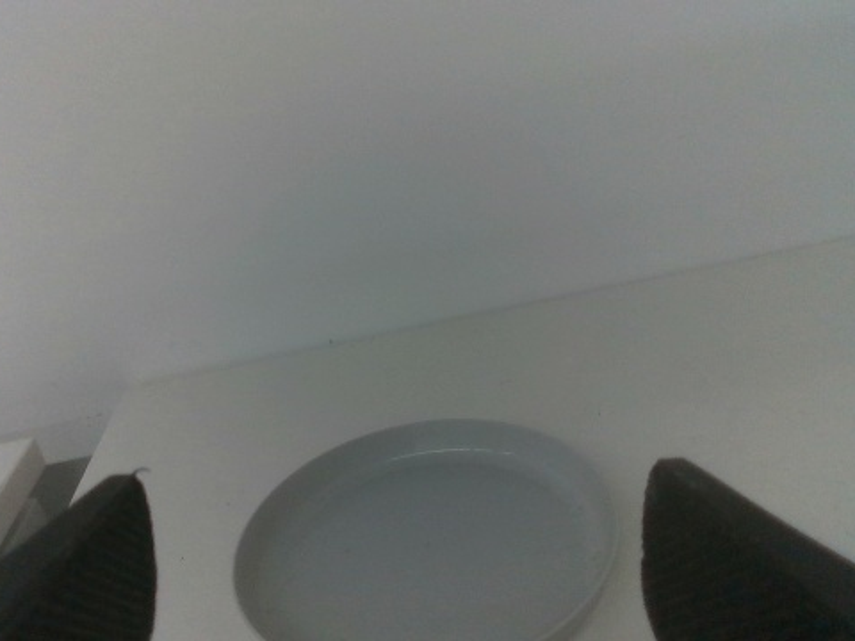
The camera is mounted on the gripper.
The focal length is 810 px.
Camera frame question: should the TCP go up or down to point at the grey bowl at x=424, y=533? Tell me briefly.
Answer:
Nudge it down.
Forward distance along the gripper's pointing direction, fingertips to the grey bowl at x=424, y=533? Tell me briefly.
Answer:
About 25 cm along the axis.
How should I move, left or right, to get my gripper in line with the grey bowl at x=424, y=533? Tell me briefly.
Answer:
The answer is right.
